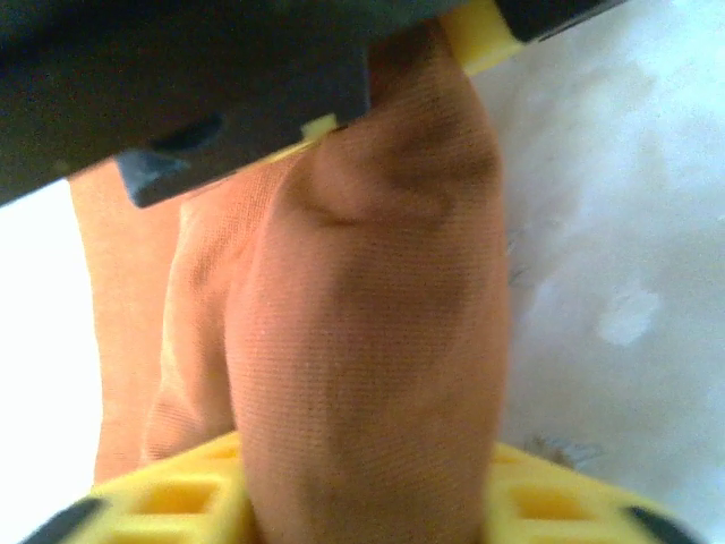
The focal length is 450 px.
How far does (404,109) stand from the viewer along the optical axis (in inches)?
2.36

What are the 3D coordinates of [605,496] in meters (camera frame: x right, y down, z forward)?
(0.035, 0.030, 0.061)

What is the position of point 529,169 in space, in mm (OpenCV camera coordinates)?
(41, -25, 103)

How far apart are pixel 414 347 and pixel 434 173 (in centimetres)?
2.3

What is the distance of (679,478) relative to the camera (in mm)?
90

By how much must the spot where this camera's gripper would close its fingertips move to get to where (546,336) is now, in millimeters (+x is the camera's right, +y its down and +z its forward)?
(44, -20, 10)

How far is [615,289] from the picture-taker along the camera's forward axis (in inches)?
3.72

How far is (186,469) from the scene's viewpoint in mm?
68

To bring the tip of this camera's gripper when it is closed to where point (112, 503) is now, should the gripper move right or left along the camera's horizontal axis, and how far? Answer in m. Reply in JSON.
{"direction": "left", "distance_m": 0.033}

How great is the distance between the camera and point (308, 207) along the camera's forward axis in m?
0.065

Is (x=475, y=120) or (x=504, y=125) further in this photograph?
(x=504, y=125)

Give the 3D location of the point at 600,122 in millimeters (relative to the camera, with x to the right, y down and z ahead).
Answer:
(52, -32, 94)

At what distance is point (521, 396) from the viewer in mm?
108

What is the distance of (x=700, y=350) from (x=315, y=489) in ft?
0.264

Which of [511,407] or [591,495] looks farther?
[511,407]

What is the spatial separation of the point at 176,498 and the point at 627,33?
0.117 metres

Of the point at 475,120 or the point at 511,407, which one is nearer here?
the point at 475,120

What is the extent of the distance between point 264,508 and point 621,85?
102 mm

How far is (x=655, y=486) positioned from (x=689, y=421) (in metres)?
0.016

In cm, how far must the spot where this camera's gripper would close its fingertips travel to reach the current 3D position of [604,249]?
6.6

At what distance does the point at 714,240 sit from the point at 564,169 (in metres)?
0.031

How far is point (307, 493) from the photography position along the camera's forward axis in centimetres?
5.4

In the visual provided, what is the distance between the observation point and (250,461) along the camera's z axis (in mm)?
60

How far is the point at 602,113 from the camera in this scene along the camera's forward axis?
93 millimetres
